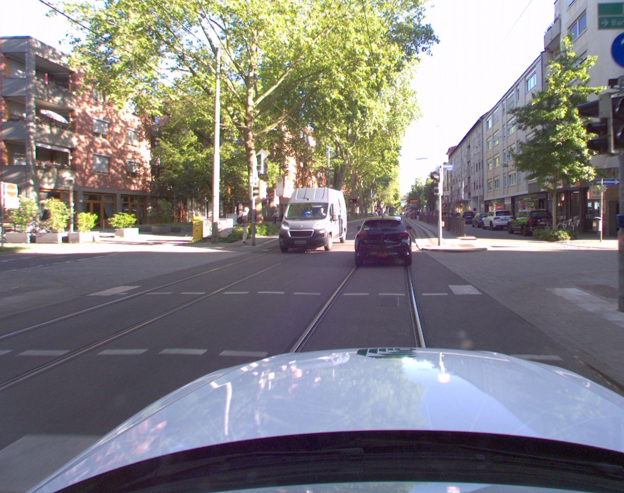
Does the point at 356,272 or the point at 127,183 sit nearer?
the point at 356,272

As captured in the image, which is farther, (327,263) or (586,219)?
(586,219)

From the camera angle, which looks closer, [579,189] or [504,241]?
[504,241]

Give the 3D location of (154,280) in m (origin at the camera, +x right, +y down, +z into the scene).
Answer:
(-3.64, 0.75, 9.76)

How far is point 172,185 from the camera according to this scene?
40020 mm

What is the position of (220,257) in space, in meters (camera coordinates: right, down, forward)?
(-3.04, 0.34, 13.81)

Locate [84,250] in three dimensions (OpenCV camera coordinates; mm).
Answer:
(-9944, 45, 18767)

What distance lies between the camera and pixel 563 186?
2020 cm

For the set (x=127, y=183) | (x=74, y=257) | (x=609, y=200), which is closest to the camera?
(x=74, y=257)

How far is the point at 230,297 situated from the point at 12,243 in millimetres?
20777

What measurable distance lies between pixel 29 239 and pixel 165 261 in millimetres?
13254

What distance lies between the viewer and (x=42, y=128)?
29575 millimetres

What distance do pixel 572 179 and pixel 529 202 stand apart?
17426mm

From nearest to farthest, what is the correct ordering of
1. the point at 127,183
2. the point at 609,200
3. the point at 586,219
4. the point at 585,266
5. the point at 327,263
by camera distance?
the point at 585,266, the point at 327,263, the point at 609,200, the point at 586,219, the point at 127,183

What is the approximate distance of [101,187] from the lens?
34945 millimetres

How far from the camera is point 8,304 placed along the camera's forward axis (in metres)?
7.66

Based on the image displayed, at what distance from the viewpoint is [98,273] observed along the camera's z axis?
36.9ft

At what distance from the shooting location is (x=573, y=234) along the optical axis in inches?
660

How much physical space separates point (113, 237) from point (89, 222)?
231 centimetres

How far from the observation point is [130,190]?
3822 cm

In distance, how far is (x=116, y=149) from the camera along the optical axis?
119 ft

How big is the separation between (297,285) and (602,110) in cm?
633

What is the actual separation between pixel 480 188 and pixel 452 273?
158ft
